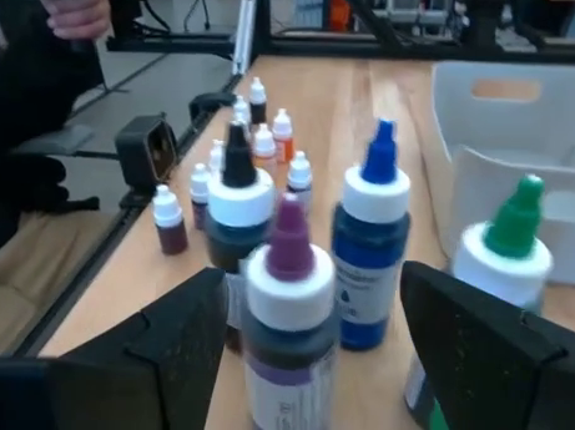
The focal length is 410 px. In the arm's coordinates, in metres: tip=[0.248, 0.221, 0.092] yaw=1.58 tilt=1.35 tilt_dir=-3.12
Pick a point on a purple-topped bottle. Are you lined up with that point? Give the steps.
Purple-topped bottle: pixel (286, 312)
Spot straight below the gripper: (315, 363)
Offset right in the image ≈ -0.008 m
Offset up in the image ≈ 0.004 m
Image right, in the arm's axes = (cos(yaw), sin(yaw)) = (cos(1.58), sin(1.58)) = (-0.009, 1.000)
Image up, in the arm's axes = (-sin(yaw), cos(yaw)) = (-1.000, -0.009)
Move = offset right × image right + offset up × image up = -0.008 × (-0.009, 1.000) + 0.004 × (-1.000, -0.009) = (-0.004, -0.008) m
Target = tip + move = (0.248, 0.221) + (-0.004, -0.008) = (0.244, 0.213) m
Distance to move = √((-0.004)² + (-0.008)²) = 0.009 m
Lined up (within 0.02 m)? 0.009 < 0.02, so yes
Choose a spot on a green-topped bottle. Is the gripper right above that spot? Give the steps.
Green-topped bottle: pixel (507, 258)
Spot straight below the gripper: (315, 363)
Offset right in the image ≈ 0.061 m
Offset up in the image ≈ 0.015 m
Image right, in the arm's axes = (cos(yaw), sin(yaw)) = (cos(1.58), sin(1.58)) = (-0.009, 1.000)
Image up, in the arm's axes = (-sin(yaw), cos(yaw)) = (-1.000, -0.009)
Move = offset right × image right + offset up × image up = 0.061 × (-0.009, 1.000) + 0.015 × (-1.000, -0.009) = (-0.016, 0.061) m
Target = tip + move = (0.248, 0.221) + (-0.016, 0.061) = (0.232, 0.282) m
Distance to move = √((-0.016)² + 0.061²) = 0.063 m
Lined up (within 0.02 m)? 0.063 ≥ 0.02, so no
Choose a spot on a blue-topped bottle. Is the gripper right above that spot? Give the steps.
Blue-topped bottle: pixel (371, 236)
Spot straight below the gripper: (315, 363)
Offset right in the image ≈ 0.027 m
Offset up in the image ≈ 0.054 m
Image right, in the arm's axes = (cos(yaw), sin(yaw)) = (cos(1.58), sin(1.58)) = (-0.009, 1.000)
Image up, in the arm's axes = (-sin(yaw), cos(yaw)) = (-1.000, -0.009)
Move = offset right × image right + offset up × image up = 0.027 × (-0.009, 1.000) + 0.054 × (-1.000, -0.009) = (-0.054, 0.027) m
Target = tip + move = (0.248, 0.221) + (-0.054, 0.027) = (0.194, 0.248) m
Distance to move = √((-0.054)² + 0.027²) = 0.060 m
Lined up (within 0.02 m)? 0.060 ≥ 0.02, so no
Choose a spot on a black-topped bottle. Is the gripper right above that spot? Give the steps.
Black-topped bottle: pixel (238, 206)
Spot straight below the gripper: (315, 363)
Offset right in the image ≈ -0.026 m
Offset up in the image ≈ 0.055 m
Image right, in the arm's axes = (cos(yaw), sin(yaw)) = (cos(1.58), sin(1.58)) = (-0.009, 1.000)
Image up, in the arm's axes = (-sin(yaw), cos(yaw)) = (-1.000, -0.009)
Move = offset right × image right + offset up × image up = -0.026 × (-0.009, 1.000) + 0.055 × (-1.000, -0.009) = (-0.055, -0.026) m
Target = tip + move = (0.248, 0.221) + (-0.055, -0.026) = (0.193, 0.195) m
Distance to move = √((-0.055)² + (-0.026)²) = 0.061 m
Lined up (within 0.02 m)? 0.061 ≥ 0.02, so no
